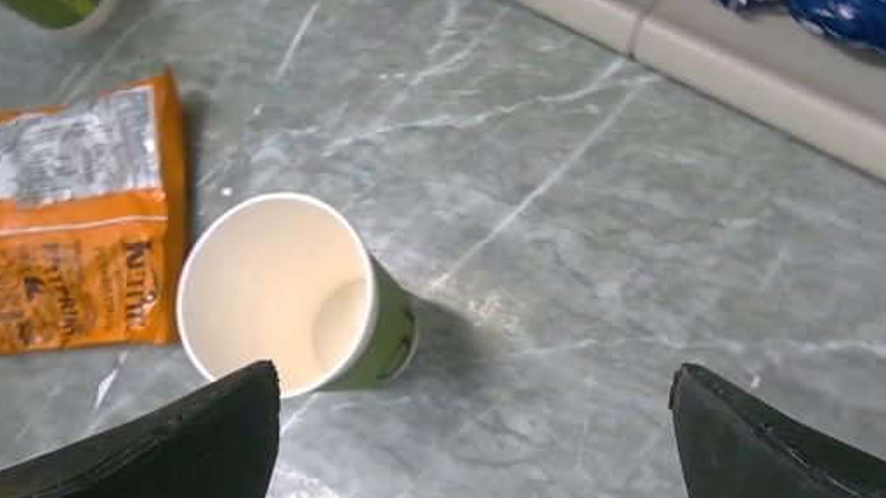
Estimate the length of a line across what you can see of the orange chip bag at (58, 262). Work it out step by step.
Physical size ≈ 14.8 cm
Edges: (47, 108), (65, 347)
Size in pixels = sqrt((65 - 47)^2 + (347 - 108)^2) = 240 px
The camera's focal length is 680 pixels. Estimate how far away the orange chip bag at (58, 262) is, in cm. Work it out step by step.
Distance = focal length * physical size / size in pixels = 680 * 14.8 / 240 = 41.9 cm
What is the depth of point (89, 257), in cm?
40.6
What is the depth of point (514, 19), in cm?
41.4
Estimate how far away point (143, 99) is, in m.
0.416
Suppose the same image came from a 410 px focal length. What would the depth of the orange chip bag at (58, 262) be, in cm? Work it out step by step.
Distance = focal length * physical size / size in pixels = 410 * 14.8 / 240 = 25.3 cm
